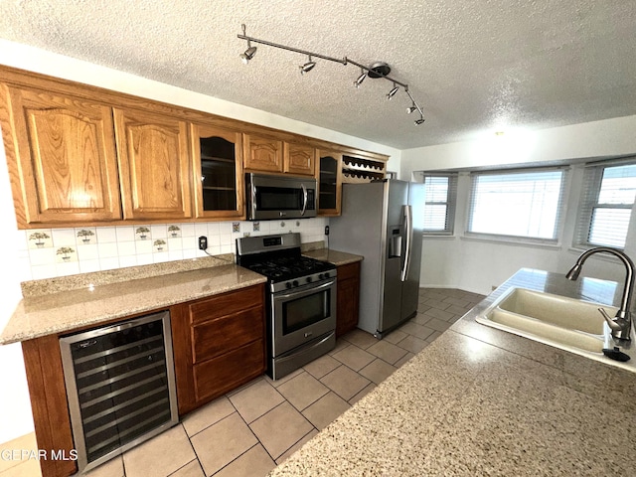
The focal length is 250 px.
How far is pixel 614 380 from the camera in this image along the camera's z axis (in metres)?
0.92

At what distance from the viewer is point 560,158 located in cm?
288

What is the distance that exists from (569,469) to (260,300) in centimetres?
181

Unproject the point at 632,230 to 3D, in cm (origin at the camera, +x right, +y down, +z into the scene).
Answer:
(339, -9, 274)

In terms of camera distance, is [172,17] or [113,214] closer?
[172,17]

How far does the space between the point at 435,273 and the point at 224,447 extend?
13.5ft

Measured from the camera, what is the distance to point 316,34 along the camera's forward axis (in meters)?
1.35

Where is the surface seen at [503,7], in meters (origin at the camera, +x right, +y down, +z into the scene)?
(0.84, -1.05, 1.15)

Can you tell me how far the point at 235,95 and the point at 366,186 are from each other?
1547 millimetres

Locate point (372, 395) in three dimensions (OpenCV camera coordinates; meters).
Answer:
(0.18, 0.52, 0.84)

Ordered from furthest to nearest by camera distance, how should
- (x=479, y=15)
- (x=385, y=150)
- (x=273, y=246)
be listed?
1. (x=385, y=150)
2. (x=273, y=246)
3. (x=479, y=15)

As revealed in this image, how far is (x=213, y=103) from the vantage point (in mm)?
2195

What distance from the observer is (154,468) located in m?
1.47

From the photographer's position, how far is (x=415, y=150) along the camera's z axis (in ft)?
13.4

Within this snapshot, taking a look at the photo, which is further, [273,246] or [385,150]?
[385,150]

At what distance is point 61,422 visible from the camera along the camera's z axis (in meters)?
1.34

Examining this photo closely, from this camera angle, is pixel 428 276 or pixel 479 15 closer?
pixel 479 15

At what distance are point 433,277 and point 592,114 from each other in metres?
2.93

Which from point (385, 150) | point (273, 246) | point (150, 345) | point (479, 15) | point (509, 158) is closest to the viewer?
point (479, 15)

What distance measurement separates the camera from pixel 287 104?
7.66 ft

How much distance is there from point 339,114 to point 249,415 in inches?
108

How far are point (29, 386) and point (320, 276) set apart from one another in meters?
1.87

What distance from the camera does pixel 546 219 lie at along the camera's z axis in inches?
142
